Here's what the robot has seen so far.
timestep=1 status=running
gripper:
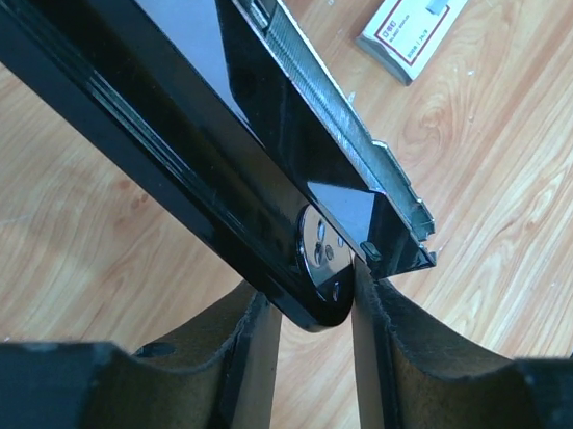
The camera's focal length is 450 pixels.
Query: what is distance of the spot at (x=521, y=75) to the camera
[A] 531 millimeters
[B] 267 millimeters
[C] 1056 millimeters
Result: B
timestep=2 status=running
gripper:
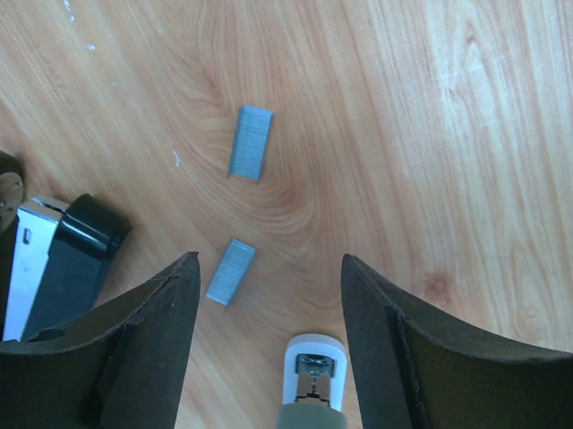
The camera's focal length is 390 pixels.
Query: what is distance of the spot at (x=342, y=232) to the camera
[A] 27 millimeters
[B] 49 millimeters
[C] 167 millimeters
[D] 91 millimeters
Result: C
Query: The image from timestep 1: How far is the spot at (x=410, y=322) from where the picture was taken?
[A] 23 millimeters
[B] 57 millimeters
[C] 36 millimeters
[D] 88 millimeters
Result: D
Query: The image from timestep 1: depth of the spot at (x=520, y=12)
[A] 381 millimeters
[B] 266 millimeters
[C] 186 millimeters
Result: B
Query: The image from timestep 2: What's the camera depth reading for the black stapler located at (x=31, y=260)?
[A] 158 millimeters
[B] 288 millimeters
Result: A
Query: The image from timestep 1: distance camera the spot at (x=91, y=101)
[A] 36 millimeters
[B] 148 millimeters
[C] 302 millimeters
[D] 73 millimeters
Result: D
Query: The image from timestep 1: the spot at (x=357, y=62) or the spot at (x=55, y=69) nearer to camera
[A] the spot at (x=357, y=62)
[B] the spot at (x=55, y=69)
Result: B
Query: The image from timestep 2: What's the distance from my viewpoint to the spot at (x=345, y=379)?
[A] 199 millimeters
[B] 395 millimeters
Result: A
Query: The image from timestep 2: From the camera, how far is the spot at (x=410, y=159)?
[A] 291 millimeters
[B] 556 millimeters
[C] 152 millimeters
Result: C
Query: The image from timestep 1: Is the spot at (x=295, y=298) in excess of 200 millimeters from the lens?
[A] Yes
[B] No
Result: B
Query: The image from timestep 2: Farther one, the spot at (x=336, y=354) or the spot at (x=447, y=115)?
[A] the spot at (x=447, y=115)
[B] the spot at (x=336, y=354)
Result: B
